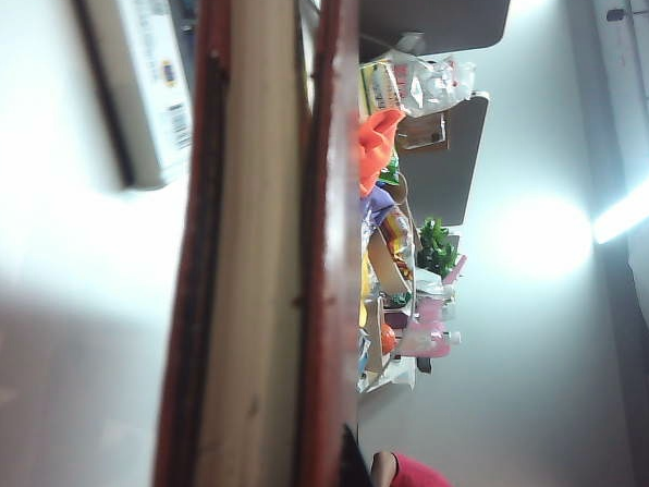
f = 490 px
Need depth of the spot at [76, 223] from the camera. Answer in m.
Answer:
Maybe 0.243 metres.
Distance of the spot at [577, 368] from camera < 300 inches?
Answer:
yes
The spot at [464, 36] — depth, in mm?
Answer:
Approximately 964 millimetres.
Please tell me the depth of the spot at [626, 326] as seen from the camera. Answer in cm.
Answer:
Approximately 390.7 centimetres.
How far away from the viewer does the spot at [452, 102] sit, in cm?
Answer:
Looks like 101.4 centimetres.
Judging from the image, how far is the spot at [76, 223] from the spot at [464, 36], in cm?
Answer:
Roughly 91.0 centimetres in a straight line.
